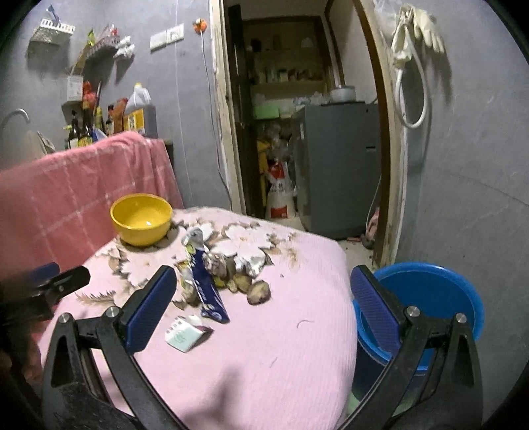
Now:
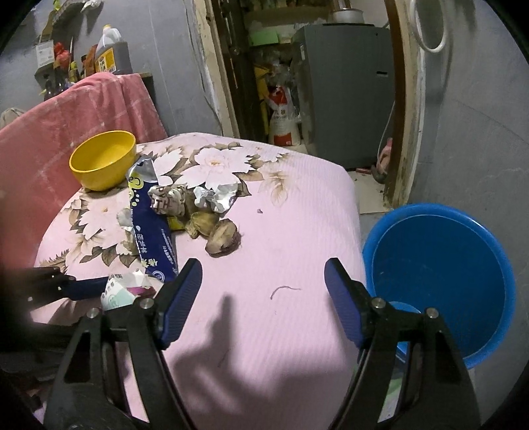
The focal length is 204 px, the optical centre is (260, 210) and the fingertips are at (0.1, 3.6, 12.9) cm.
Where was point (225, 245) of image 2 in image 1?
[263, 297]
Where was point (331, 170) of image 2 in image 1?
[328, 246]
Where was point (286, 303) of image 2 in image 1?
[306, 330]
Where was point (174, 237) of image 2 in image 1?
[218, 291]
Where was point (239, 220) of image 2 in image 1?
[269, 281]
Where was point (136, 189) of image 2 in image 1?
[192, 254]
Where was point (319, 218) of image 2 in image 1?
[323, 280]
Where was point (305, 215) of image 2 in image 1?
[313, 278]
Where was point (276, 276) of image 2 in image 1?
[298, 315]
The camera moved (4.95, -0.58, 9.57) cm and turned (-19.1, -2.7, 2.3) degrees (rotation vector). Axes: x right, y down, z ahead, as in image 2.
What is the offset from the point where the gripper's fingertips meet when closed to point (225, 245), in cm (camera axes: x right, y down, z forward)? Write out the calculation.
In image 1: (263, 297)
Lens distortion: small
Corrected for the turn = (263, 297) rotated by (19.1, 2.7, -2.3) degrees = (274, 224)
Shift in x = 274 - 225 = 49 px
Pixels from centre = 274 - 260 = 14 px
Depth = (focal length · move right - pixels from centre · move ahead) / shift = (204 · 4.95 - 14 · 9.57) / 49 = (1009.8 - 133.98) / 49 = 875.82 / 49 = 17.9 cm
Right of the camera = (x - centre x) · depth / focal length = (225 - 260) · 17.9 / 204 = -3.1 cm
Down from the camera = (y - centre y) · depth / focal length = (245 - 210) · 17.9 / 204 = 3.1 cm
From the fingertips = (right, down, depth) - fingertips = (-3.1, 3.1, 17.9) - (0.1, 3.6, 12.9) = (-3.2, -0.5, 5.0) cm
Would the fingertips close on that exact spot? no
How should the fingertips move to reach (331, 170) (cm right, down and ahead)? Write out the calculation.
In image 1: (328, 246)
Lens distortion: small
Corrected for the turn = (328, 246) rotated by (19.1, 2.7, -2.3) degrees = (339, 174)
Shift in x = 339 - 331 = 8 px, too small to triangulate
Estimated depth ≈ 29.3 cm
Right of the camera ≈ 10.7 cm
Down from the camera ≈ -6.1 cm
From the fingertips = (right, down, depth) - fingertips = (10.7, -6.1, 29.3) - (0.1, 3.6, 12.9) = (10.6, -9.7, 16.4) cm
Would the fingertips close on that exact spot? no
